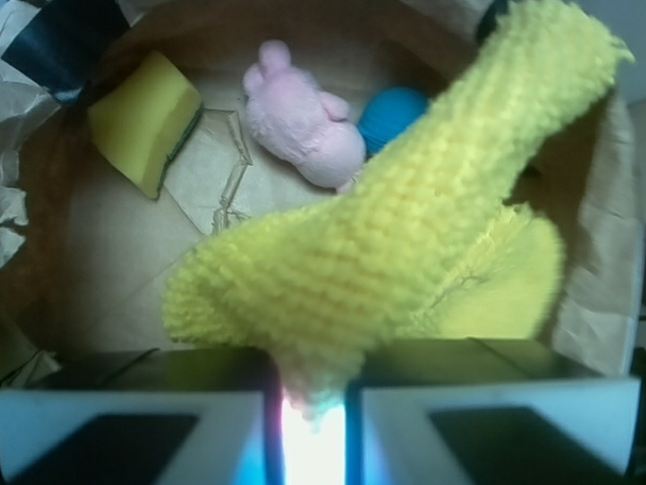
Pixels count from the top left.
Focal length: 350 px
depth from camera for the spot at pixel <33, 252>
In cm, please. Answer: ~16.5 centimeters
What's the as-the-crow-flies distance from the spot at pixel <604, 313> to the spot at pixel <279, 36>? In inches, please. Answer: ~7.1 inches
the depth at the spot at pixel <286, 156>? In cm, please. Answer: ~17.6 centimeters
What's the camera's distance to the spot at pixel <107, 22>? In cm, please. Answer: ~10.5 centimeters
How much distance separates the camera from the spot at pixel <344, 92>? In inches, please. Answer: ~7.6 inches
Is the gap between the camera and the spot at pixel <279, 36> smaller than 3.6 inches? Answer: nope
